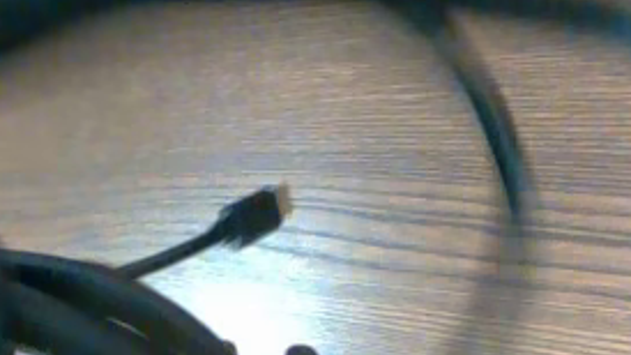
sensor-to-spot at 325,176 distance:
31 centimeters
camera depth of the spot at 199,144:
35 centimeters
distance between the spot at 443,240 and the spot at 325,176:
5 centimeters
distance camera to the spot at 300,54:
31 centimeters
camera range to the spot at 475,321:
29 centimeters
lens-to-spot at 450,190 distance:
29 centimeters
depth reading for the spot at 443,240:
29 centimeters
